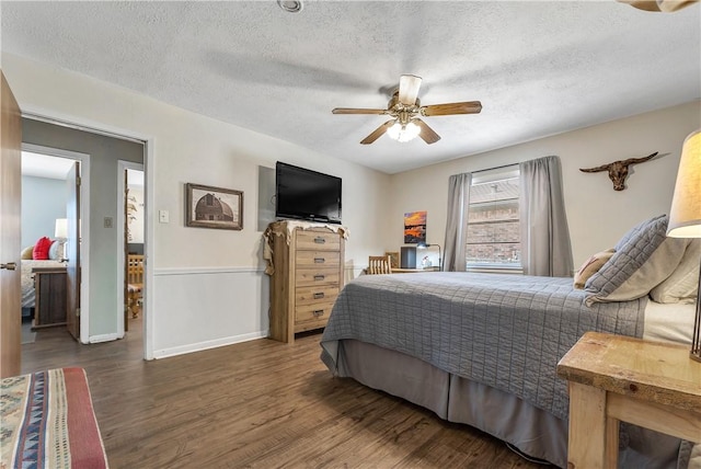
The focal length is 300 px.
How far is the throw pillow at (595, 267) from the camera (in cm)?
167.1
